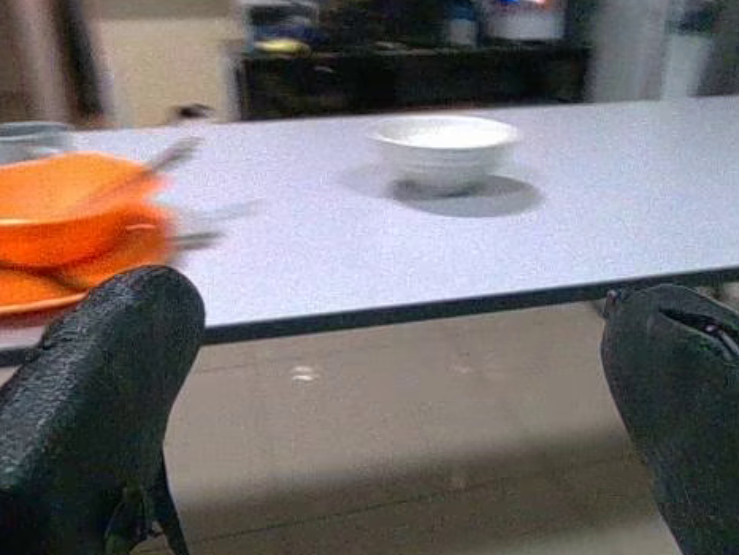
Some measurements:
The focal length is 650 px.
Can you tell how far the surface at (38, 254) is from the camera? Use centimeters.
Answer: around 43.9 cm
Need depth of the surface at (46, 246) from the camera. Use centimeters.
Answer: around 43.7 cm
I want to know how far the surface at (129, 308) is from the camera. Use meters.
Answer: around 0.078 m
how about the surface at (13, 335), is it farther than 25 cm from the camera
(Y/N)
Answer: Y
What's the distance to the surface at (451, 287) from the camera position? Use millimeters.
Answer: around 473 mm
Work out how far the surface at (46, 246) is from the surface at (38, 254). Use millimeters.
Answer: around 9 mm
